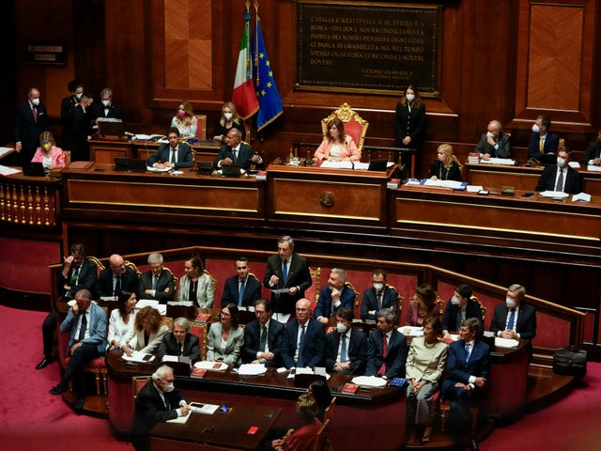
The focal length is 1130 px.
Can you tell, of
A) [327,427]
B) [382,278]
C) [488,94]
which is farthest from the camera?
[488,94]

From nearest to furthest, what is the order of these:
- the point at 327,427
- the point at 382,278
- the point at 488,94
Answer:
the point at 327,427 < the point at 382,278 < the point at 488,94

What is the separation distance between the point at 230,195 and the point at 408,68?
3.35m

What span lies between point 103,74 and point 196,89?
1.68 metres

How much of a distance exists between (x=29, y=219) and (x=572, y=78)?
628 cm

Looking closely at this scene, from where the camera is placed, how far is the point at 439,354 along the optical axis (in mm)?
9140

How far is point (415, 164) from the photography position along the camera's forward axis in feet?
44.7

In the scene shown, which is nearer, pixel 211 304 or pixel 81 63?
pixel 211 304

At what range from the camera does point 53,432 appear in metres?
9.18

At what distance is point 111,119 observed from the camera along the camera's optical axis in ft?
44.5

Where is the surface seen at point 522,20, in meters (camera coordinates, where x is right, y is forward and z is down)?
(2.56, 13.03, -2.36)

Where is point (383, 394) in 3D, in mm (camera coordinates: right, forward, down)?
(633, 8614, 1284)

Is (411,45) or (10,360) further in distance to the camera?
(411,45)

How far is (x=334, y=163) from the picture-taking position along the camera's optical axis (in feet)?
37.5

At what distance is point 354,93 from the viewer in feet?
45.6

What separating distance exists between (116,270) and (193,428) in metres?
2.88

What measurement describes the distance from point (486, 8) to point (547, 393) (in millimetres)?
5266

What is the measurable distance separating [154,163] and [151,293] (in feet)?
6.48

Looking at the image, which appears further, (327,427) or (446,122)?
(446,122)

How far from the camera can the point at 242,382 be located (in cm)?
879

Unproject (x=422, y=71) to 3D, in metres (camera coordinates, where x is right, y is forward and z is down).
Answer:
(1.46, 13.60, -1.85)

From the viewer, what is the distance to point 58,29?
608 inches

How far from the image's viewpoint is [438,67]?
533 inches
